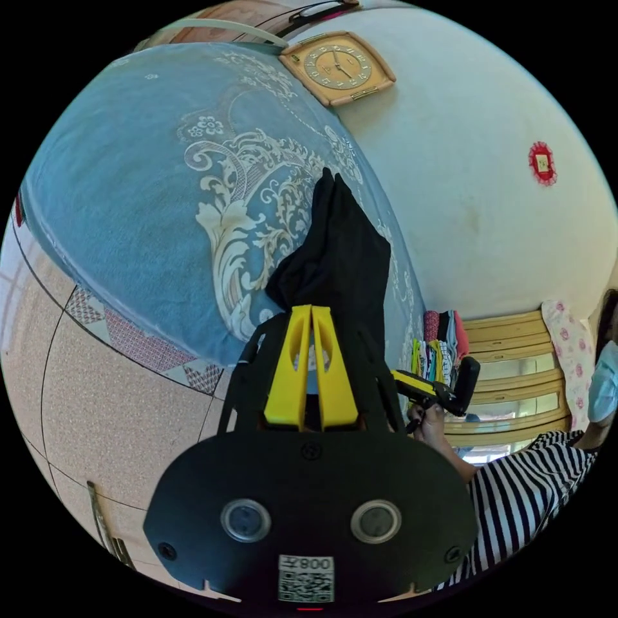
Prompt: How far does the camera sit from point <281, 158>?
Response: 27.3cm

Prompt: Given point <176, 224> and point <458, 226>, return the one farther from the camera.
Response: point <458, 226>

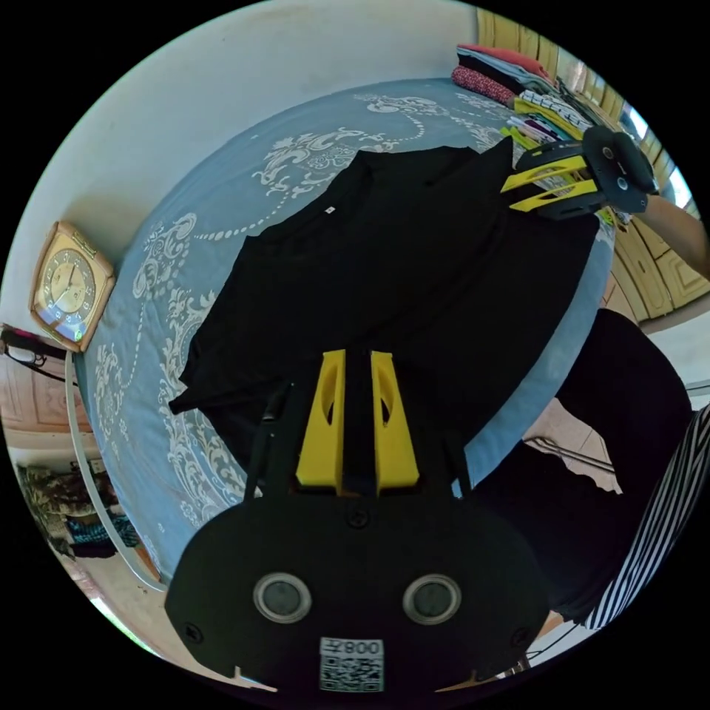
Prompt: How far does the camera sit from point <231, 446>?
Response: 25.4cm

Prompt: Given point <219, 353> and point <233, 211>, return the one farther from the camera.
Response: point <233, 211>

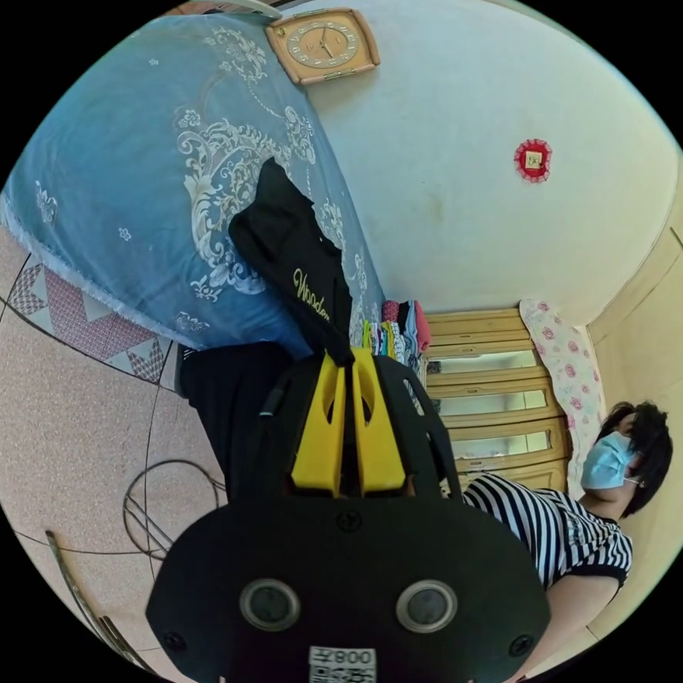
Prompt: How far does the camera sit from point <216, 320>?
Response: 47.5cm

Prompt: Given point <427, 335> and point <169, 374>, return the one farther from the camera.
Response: point <427, 335>

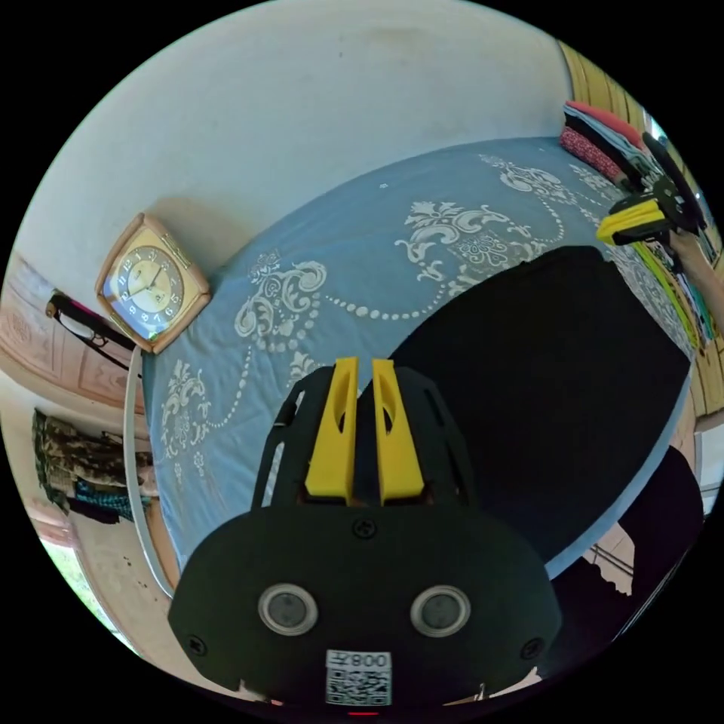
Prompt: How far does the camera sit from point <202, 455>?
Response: 43.2cm

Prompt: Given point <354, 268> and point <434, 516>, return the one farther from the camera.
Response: point <354, 268>

